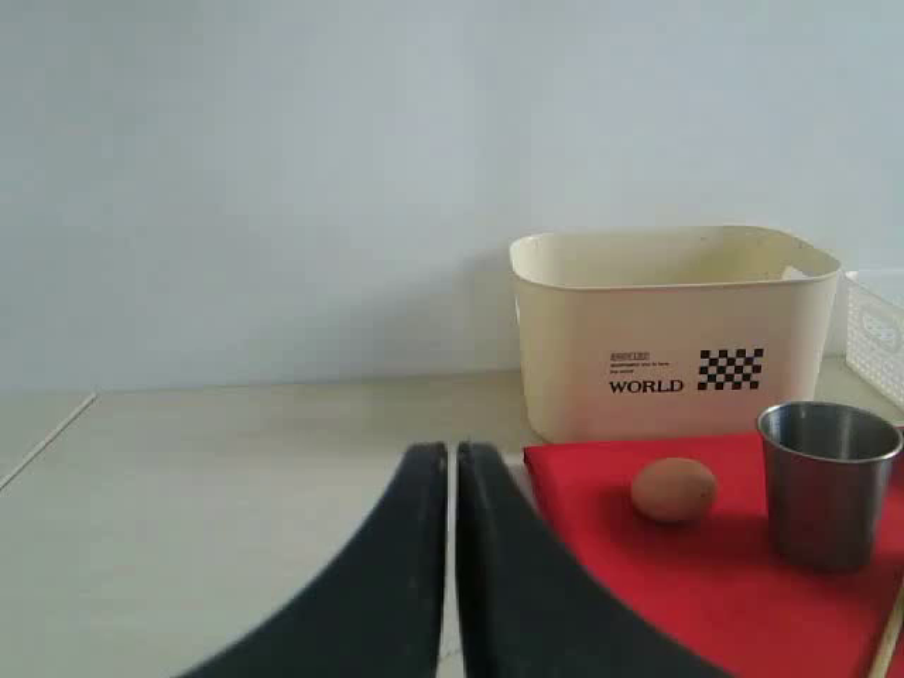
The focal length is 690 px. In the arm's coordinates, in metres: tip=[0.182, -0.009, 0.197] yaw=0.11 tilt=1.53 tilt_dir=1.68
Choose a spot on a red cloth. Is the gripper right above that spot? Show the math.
Red cloth: at (708, 579)
Spot straight below the gripper: below the picture
Gap right in the picture ≈ 0.133 m
Gap up in the picture ≈ 0.214 m
Picture right, in the arm's axes = (cos(yaw), sin(yaw)) = (cos(0.11), sin(0.11)) = (0.994, 0.110)
Picture up, in the arm's axes = (-sin(yaw), cos(yaw)) = (-0.110, 0.994)
Move = gap right × picture right + gap up × picture up = 0.133 × (0.994, 0.110) + 0.214 × (-0.110, 0.994) = (0.109, 0.227) m
Goal = tip + move = (0.182, -0.009) + (0.109, 0.227) = (0.291, 0.218) m
Length of the move = √(0.109² + 0.227²) = 0.252 m
Lined up (within 0.02 m)? 0.252 ≥ 0.02, so no
